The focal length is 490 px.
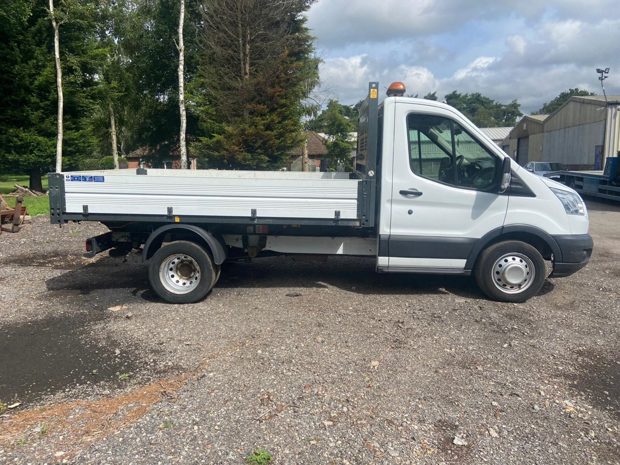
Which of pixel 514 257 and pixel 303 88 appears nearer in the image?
pixel 514 257

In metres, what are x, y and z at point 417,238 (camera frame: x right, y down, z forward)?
(1.38, 0.08, 6.31)

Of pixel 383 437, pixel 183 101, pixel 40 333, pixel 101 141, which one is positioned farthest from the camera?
pixel 101 141

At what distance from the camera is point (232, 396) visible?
4070 millimetres

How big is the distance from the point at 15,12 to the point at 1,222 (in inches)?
498

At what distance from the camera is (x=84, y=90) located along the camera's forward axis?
24.0m

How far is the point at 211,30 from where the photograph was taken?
83.2ft

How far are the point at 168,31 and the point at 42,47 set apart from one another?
885 centimetres

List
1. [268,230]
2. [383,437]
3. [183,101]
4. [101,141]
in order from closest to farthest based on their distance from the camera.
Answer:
1. [383,437]
2. [268,230]
3. [183,101]
4. [101,141]

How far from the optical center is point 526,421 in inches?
147

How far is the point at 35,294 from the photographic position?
6969 millimetres

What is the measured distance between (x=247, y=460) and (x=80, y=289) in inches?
195

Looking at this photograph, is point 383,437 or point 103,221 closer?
point 383,437

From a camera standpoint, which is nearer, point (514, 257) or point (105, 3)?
point (514, 257)

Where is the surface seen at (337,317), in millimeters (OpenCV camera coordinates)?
(338, 1034, 5918)

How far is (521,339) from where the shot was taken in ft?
17.4

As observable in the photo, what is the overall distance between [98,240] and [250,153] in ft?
62.5

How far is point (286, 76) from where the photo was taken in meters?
25.2

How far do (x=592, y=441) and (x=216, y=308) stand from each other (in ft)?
14.0

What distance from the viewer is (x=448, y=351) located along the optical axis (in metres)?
4.97

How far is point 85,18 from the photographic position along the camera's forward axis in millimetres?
22484

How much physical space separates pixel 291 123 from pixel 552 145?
23.5 meters

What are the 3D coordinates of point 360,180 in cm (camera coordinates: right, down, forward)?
(63, -65, 609)
